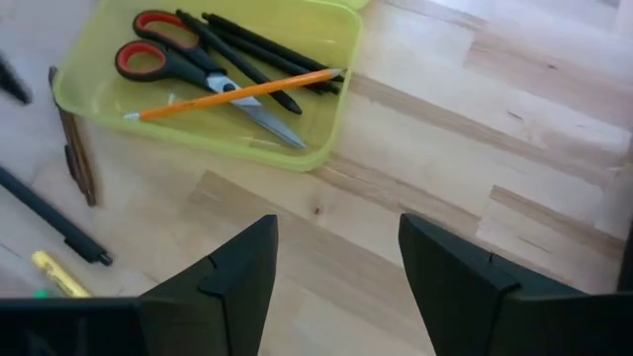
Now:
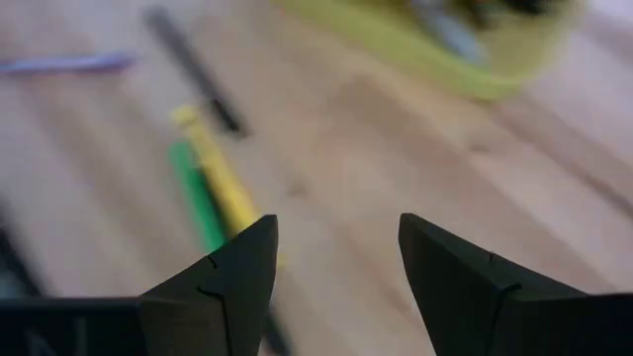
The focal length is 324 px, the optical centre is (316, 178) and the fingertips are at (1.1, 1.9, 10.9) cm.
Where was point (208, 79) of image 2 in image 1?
[60, 219]
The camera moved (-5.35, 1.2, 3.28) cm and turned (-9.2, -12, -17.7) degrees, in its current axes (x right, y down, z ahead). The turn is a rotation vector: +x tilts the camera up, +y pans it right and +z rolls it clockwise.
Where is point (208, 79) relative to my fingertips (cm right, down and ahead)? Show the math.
Same point in image 1: (60, 219)
Lens distortion: small
Without the rotation = (60, 219) rotated by (9.2, 12, 17.7) degrees = (160, 105)
Parallax in x = 160 - 208 = -48 px
Pixels from centre = 160 - 316 = -156 px
Depth = (focal length * move right - pixels from centre * move ahead) / parallax = (324 * (-5.35) - (-156) * 3.28) / (-48) = (-1733.4 - (-511.68)) / (-48) = -1221.72 / (-48) = 25.5 cm
Right of the camera = (x - centre x) * depth / focal length = (208 - 316) * 25.5 / 324 = -8.5 cm
Down from the camera = (y - centre y) * depth / focal length = (79 - 178) * 25.5 / 324 = -7.8 cm
From the fingertips = (right, down, depth) - fingertips = (-8.5, -7.8, 25.5) - (1.1, 1.9, 10.9) = (-9.6, -9.7, 14.6) cm
Between the fingers? no
